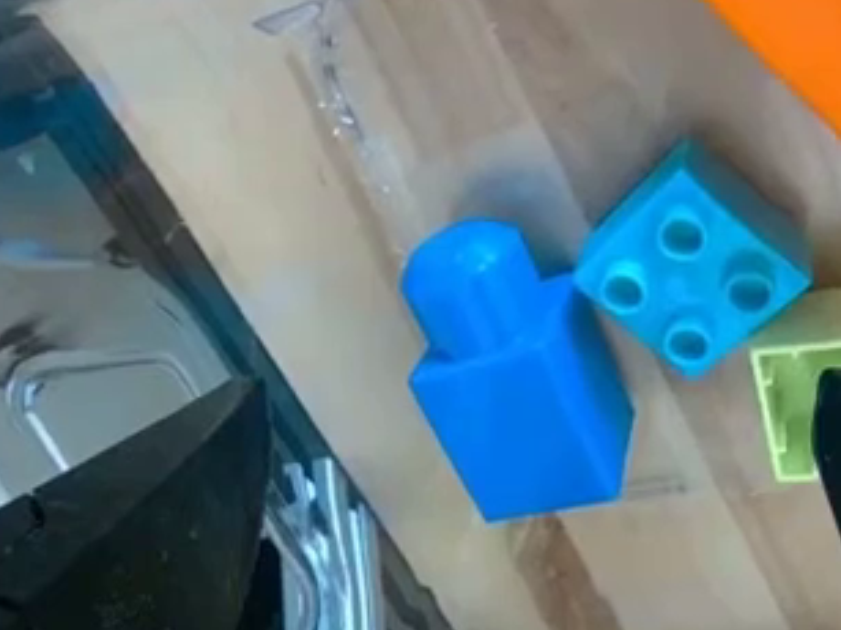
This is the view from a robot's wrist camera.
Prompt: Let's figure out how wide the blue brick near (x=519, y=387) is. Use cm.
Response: About 4.1 cm

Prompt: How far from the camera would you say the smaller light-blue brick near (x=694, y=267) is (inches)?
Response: About 6.5 in

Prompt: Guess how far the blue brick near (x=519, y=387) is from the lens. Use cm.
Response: About 17.7 cm

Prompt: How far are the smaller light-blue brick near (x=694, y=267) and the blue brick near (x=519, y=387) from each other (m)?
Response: About 0.041 m

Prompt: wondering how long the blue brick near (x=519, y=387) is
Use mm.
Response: About 63 mm

